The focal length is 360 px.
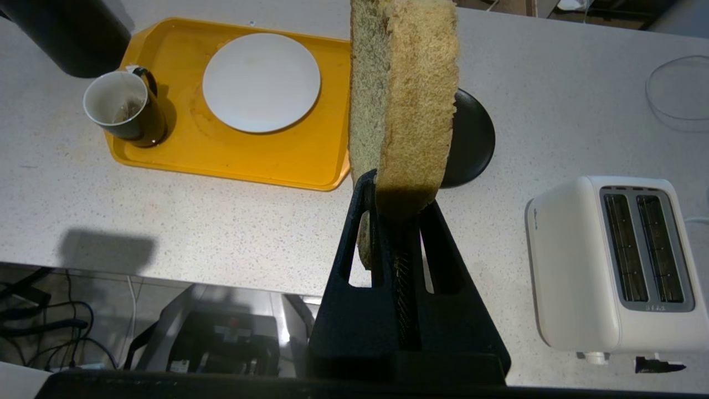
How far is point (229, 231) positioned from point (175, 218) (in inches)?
3.57

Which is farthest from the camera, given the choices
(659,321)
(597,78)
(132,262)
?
(597,78)

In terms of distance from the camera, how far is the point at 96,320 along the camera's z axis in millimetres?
1288

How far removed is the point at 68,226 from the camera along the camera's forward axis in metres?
0.555

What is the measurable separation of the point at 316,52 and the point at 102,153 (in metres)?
0.414

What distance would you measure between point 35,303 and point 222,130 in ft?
4.130

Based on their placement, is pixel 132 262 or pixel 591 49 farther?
pixel 591 49

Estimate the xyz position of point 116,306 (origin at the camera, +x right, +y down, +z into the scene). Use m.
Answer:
(-0.900, 0.400, 1.310)

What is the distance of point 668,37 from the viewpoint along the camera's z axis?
2.461 ft

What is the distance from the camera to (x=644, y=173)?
0.647 metres

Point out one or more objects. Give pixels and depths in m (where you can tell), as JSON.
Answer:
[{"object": "bread", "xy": [404, 83]}, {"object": "white two-slot toaster", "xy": [609, 260], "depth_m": 0.421}]

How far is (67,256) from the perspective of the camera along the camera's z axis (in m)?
0.541

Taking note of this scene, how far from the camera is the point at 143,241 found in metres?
0.555

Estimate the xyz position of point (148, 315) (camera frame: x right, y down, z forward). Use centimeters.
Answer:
(-77.3, 43.1, 130.0)

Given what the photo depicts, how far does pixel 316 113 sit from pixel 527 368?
0.537 metres

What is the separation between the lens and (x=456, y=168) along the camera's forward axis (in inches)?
24.15

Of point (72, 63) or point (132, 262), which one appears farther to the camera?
point (72, 63)

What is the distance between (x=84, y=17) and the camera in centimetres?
55.6
